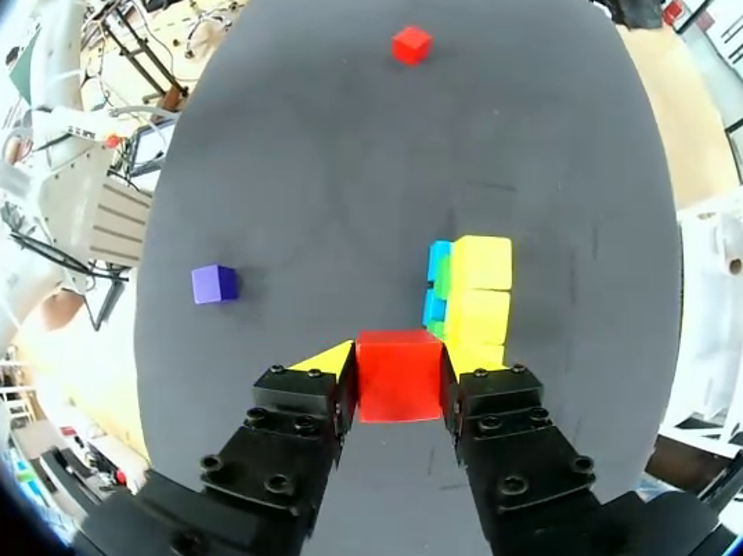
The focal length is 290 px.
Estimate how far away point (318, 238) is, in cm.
24.4
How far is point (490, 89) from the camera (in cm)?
28.7
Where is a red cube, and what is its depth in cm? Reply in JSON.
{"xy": [410, 44], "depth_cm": 26.1}
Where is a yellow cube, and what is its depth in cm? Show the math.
Pixel: (480, 262)
Opposite edges: (480, 237), (480, 288)
Size in the image = 288 - 237 = 51 px
Physical size ≈ 2.9 cm
Depth = focal length * physical size / size in the image = 290 * 2.9 / 51 = 16.5 cm
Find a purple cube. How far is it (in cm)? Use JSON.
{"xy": [213, 280], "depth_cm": 20.0}
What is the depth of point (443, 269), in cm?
20.2
